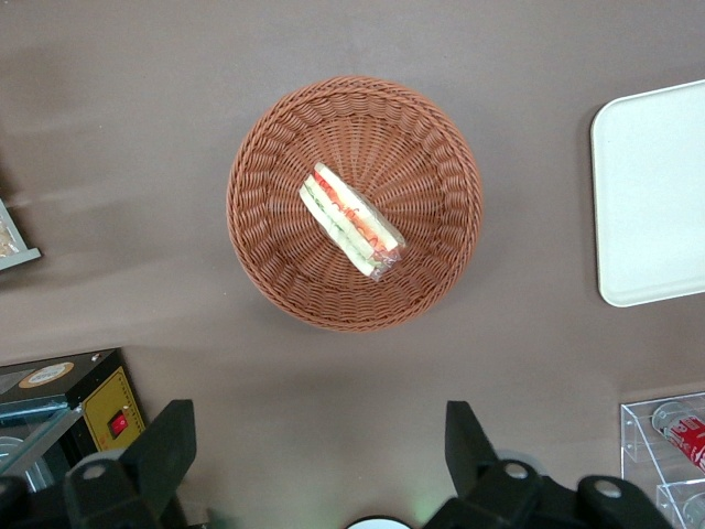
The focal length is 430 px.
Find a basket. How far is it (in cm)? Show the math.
Position in the image: (266, 254)
Opposite edges: (226, 203), (481, 203)
Span in pixels = 481 - 226 = 255 px
Physical span: about 29.0 cm
Distance from the camera = focal length * physical span / span in pixels = 430 * 29.0 / 255 = 48.9 cm
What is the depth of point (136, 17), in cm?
48.0
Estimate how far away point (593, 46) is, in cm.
48.2
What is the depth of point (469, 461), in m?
0.12
